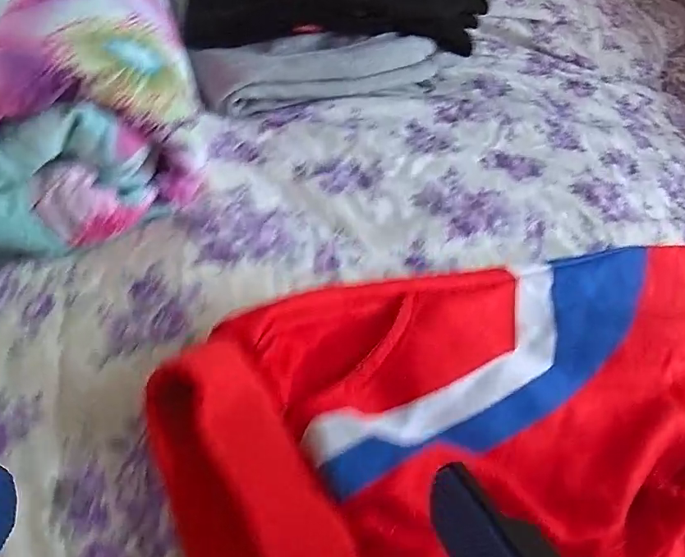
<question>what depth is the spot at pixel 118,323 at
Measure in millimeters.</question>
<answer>226 millimeters.</answer>
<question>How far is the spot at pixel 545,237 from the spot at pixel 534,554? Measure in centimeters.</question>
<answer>31 centimeters.</answer>
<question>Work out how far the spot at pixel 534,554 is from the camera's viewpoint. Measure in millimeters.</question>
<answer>77 millimeters.</answer>
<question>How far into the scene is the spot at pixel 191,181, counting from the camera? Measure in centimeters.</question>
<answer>28 centimeters.</answer>
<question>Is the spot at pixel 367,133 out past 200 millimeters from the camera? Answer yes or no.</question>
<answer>Yes.</answer>
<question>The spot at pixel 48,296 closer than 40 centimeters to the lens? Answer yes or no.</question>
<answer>Yes.</answer>
